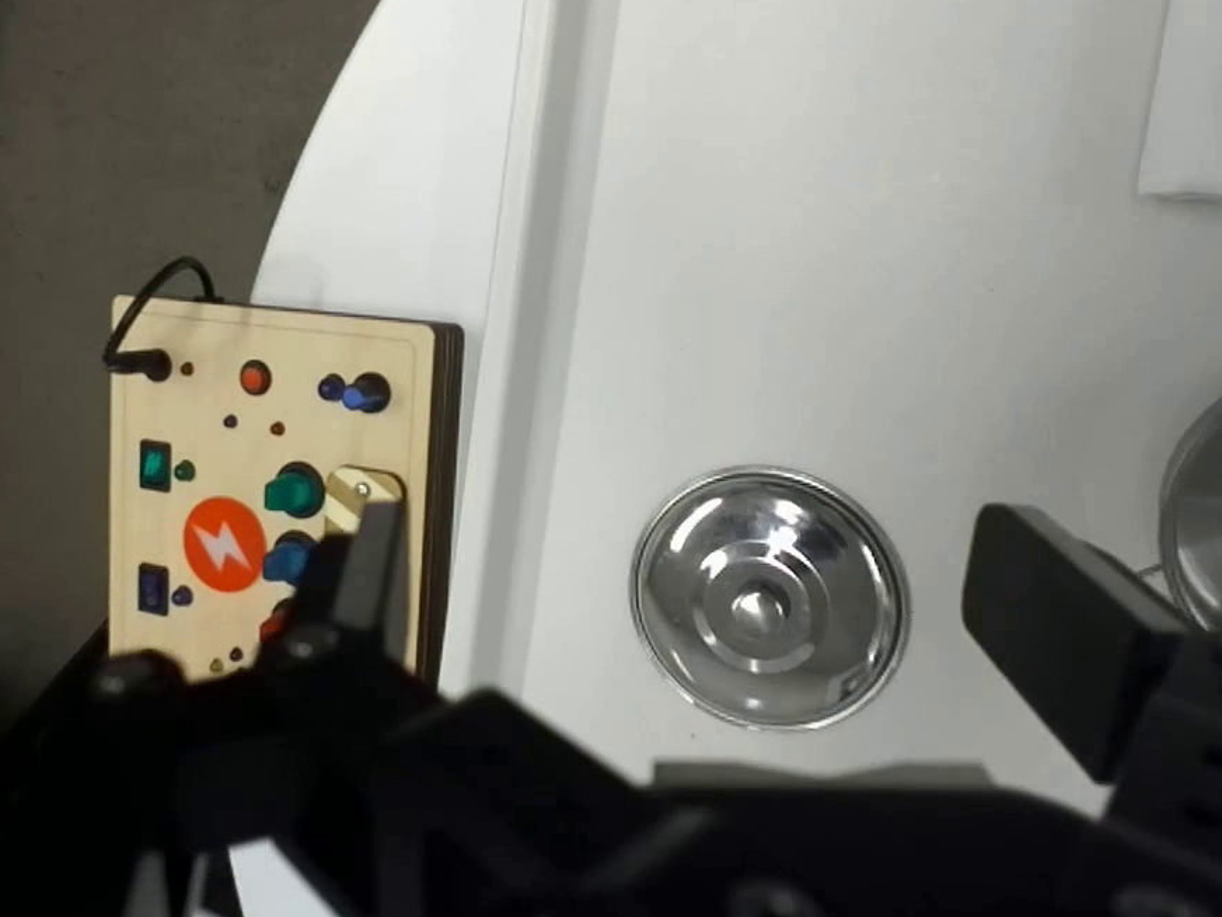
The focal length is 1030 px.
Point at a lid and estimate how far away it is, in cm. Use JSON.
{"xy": [765, 567], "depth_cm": 36.1}
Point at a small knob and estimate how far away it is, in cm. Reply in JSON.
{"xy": [367, 394], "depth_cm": 37.7}
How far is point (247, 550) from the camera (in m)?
0.422
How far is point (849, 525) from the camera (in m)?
0.348
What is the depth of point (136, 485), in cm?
44.4
